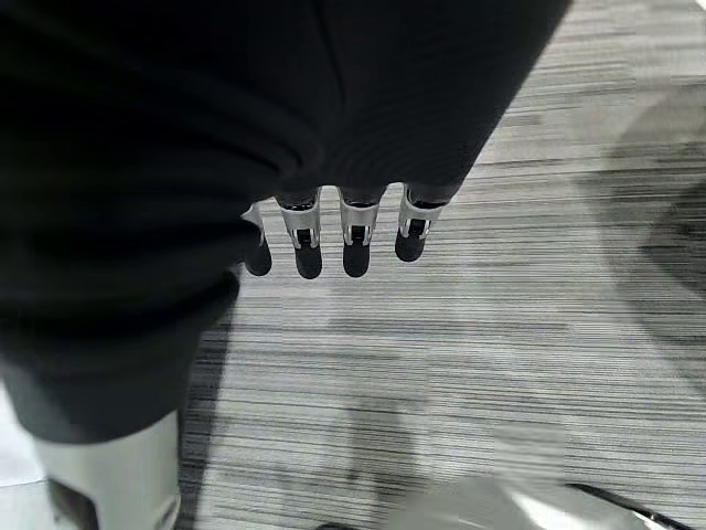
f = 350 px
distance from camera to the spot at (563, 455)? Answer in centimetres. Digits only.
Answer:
61.9
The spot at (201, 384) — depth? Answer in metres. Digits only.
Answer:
0.790
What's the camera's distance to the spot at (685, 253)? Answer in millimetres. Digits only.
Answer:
625
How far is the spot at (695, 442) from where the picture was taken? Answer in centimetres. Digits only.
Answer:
57.4
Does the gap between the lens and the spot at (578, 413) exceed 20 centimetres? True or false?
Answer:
true
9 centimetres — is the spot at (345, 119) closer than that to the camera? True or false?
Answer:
true
